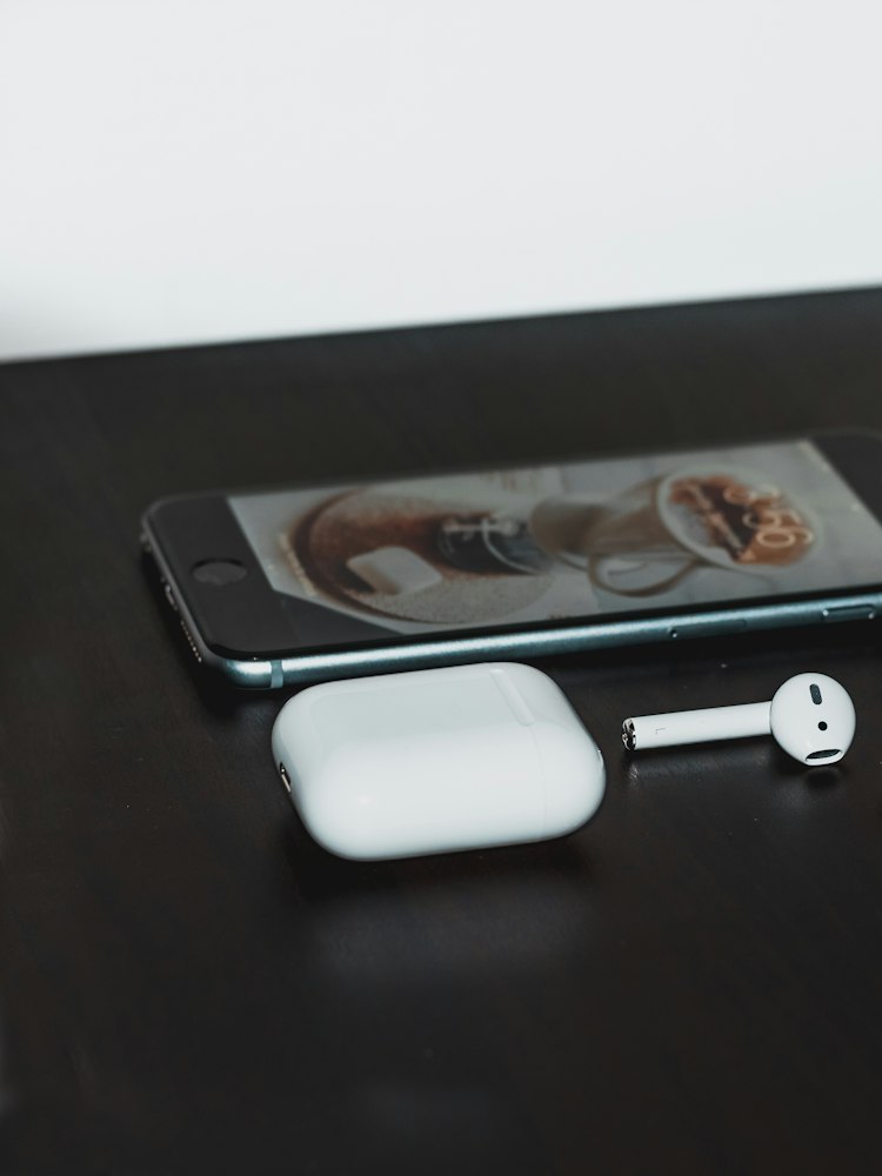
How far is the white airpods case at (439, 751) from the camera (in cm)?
61.4
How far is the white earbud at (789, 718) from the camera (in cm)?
64.7
